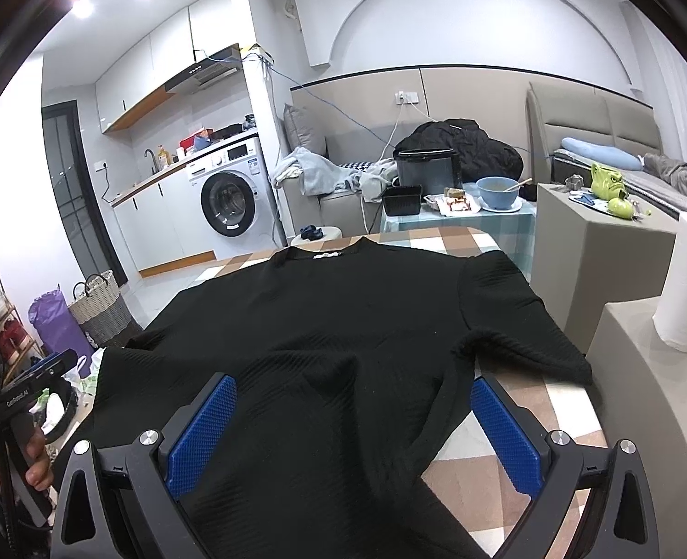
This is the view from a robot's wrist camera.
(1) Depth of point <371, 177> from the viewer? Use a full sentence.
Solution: Point <371, 177> sits 1.496 m from the camera.
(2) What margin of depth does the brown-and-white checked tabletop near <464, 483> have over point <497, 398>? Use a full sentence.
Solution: The depth gap between point <497, 398> and the farther brown-and-white checked tabletop near <464, 483> is 0.069 m.
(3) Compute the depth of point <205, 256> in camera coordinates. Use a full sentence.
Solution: Point <205, 256> sits 2.359 m from the camera.
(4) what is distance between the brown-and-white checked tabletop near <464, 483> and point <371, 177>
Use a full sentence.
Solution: Measured in 3D, the distance from the brown-and-white checked tabletop near <464, 483> to point <371, 177> is 1.523 m.
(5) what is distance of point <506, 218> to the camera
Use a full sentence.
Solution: From where the picture was taken, point <506, 218> is about 0.863 m away.
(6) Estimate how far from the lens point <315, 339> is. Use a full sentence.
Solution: The range from the camera to point <315, 339> is 0.317 m.
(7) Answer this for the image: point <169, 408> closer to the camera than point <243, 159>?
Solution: yes
